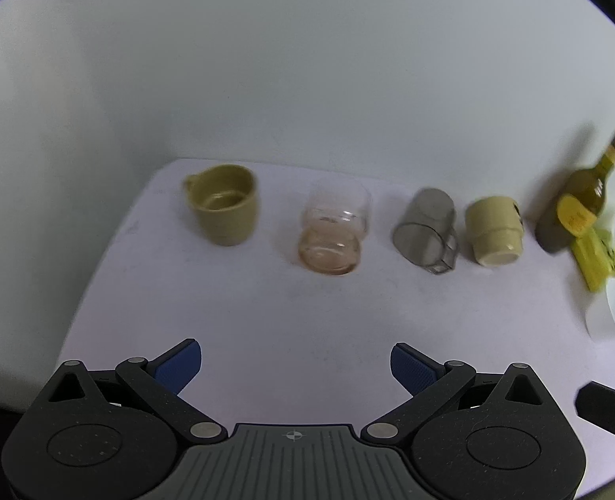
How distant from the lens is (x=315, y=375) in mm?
279

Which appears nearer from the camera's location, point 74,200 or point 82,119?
point 82,119

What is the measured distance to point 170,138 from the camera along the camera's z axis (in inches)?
17.94

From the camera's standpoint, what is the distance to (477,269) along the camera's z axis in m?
0.371

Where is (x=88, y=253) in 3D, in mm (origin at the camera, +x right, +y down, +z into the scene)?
(-589, -4, 635)

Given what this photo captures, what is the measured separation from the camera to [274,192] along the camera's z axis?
439mm

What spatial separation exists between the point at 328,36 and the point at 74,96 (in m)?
0.455

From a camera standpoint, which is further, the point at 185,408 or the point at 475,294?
the point at 475,294

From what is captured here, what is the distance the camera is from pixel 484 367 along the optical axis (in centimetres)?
28.4

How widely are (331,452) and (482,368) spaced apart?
323 millimetres

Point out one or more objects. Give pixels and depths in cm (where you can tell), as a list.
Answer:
- olive cup (225,205)
- clear pinkish glass (334,231)
- dark wine bottle (581,199)
- yellow tissue box (593,255)
- cream mug (495,231): 33.5 cm
- grey transparent cup (427,231)

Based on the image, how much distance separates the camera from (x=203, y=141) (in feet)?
1.512

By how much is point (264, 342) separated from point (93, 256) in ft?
2.152

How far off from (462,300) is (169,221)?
16.56 inches

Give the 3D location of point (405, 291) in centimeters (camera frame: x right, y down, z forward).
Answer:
(11.9, 4.9, 34.4)

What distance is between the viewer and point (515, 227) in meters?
0.322

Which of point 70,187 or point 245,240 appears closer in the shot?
point 245,240

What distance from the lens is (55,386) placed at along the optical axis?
0.058 meters
